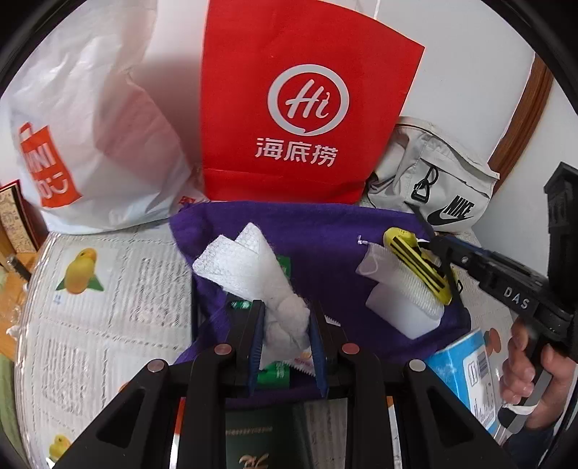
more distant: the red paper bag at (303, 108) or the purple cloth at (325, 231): The purple cloth
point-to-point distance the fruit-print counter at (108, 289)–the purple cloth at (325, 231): 27.8cm
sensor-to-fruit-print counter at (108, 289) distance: 18.6cm
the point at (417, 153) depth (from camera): 26.7cm
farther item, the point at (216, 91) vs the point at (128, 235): The point at (128, 235)
